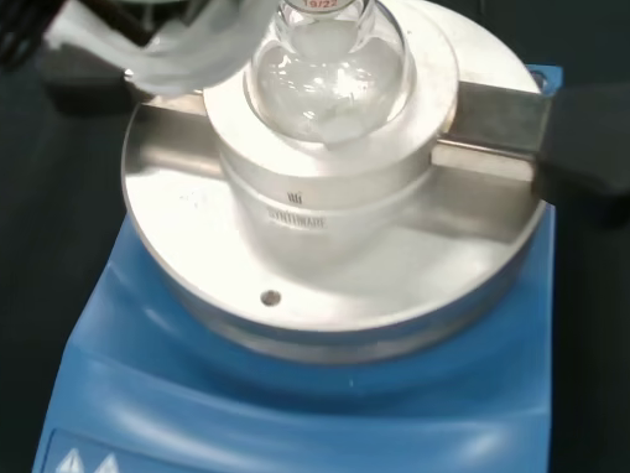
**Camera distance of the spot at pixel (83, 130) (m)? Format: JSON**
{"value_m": 0.382}

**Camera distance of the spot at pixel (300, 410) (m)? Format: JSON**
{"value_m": 0.249}

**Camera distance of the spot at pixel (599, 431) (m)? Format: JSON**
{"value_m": 0.288}

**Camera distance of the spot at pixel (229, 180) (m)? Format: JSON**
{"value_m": 0.248}

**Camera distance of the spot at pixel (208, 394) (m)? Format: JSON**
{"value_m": 0.253}

